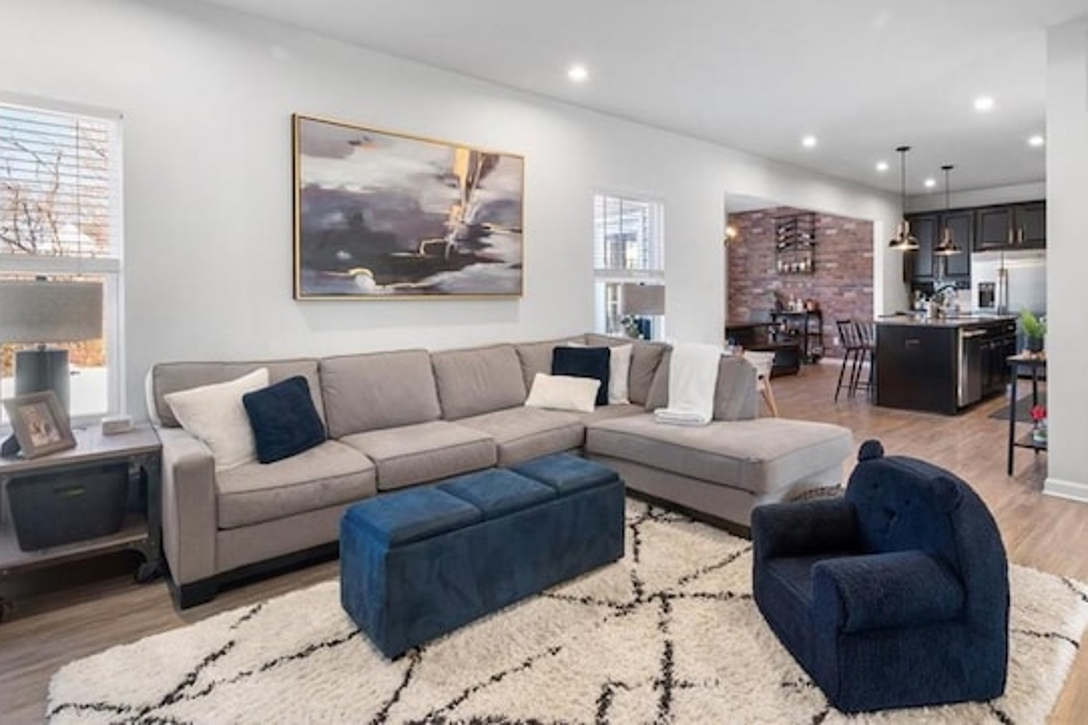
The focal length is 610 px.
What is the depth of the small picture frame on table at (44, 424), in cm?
247.3
